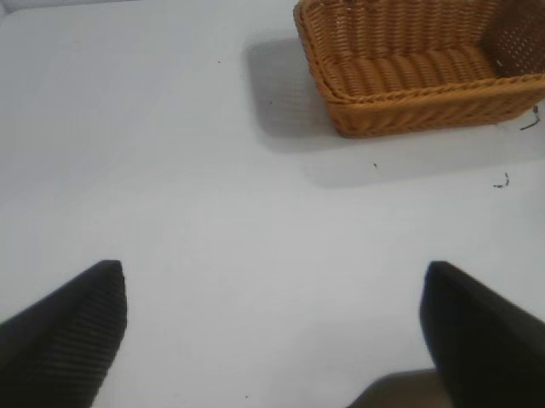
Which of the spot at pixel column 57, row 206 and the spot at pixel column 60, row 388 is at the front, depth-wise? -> The spot at pixel column 60, row 388
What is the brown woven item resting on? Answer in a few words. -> A white surface
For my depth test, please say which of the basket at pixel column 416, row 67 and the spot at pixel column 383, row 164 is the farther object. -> The basket at pixel column 416, row 67
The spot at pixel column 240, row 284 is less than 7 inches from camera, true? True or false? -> False
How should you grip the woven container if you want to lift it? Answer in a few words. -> Pinch its rim from above
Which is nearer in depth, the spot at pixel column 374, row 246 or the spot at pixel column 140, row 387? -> The spot at pixel column 140, row 387
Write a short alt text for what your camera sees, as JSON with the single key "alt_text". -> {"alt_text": "An empty brown woven basket on a white surface, with dark, blurry gripper fingers in the foreground."}
